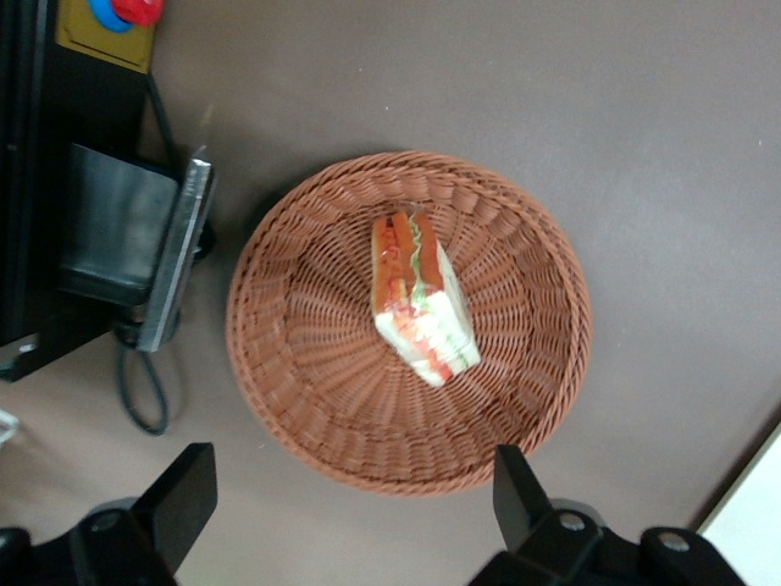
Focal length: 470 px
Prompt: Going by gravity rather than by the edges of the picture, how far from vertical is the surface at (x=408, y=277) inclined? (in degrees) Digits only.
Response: 22

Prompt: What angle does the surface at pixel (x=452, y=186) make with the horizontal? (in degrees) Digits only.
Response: 64

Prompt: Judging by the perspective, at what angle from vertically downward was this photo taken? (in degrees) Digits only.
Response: 16

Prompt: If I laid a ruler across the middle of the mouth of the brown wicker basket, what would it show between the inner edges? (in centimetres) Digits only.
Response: 27.4

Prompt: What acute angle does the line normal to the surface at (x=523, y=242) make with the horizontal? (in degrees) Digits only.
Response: 27

